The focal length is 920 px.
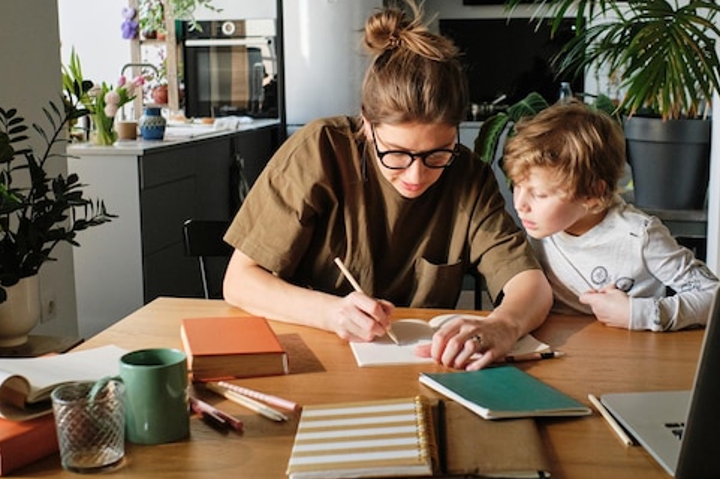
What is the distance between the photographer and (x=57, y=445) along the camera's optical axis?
108cm

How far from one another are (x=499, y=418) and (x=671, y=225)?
225 centimetres

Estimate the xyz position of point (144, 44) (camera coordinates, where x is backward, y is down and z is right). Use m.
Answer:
(-5.86, -1.25, -1.38)

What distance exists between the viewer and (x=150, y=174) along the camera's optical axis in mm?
3929

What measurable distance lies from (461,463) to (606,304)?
702 mm

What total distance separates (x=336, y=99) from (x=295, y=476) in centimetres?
478

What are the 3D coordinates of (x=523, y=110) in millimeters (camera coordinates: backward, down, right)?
(-3717, -523, 658)

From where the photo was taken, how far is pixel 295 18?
562 cm

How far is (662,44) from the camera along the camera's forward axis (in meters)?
2.96

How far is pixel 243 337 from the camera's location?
1432 millimetres

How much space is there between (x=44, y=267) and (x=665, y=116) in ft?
6.70

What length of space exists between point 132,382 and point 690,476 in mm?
634

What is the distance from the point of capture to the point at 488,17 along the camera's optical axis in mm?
5799

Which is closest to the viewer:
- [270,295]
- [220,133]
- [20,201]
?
[270,295]

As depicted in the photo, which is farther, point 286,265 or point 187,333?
point 286,265

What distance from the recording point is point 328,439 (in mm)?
1092

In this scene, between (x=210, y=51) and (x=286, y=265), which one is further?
(x=210, y=51)

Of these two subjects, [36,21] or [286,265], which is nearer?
[286,265]

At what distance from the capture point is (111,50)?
19.4 ft

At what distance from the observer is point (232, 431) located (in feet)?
3.76

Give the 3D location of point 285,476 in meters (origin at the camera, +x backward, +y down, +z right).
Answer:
(-1.02, 0.26, -0.08)

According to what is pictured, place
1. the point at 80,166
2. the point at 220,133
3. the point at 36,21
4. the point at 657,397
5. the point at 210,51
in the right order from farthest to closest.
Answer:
the point at 210,51
the point at 220,133
the point at 80,166
the point at 36,21
the point at 657,397

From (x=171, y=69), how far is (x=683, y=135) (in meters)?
3.57
